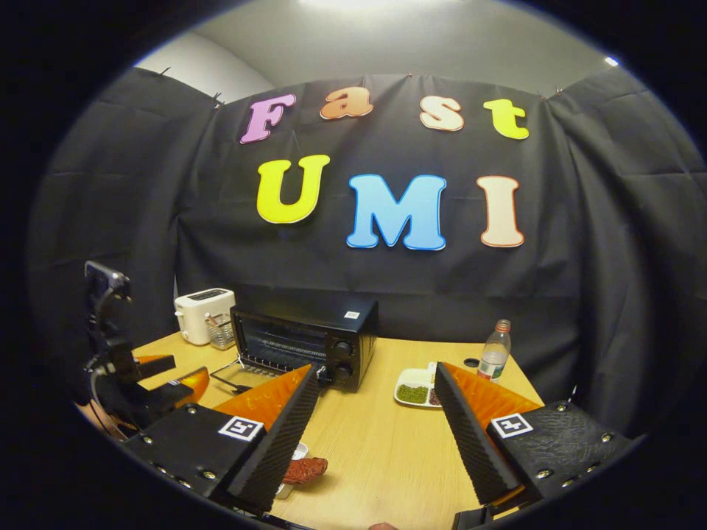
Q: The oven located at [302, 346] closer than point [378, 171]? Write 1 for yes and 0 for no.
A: 1
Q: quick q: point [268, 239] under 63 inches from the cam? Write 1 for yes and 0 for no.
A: 1
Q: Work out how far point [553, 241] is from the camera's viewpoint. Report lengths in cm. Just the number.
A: 62.6
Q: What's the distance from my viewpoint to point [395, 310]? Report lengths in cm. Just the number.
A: 78.3
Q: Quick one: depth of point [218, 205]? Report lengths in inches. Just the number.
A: 37.5
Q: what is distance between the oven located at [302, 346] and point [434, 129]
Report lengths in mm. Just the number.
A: 973
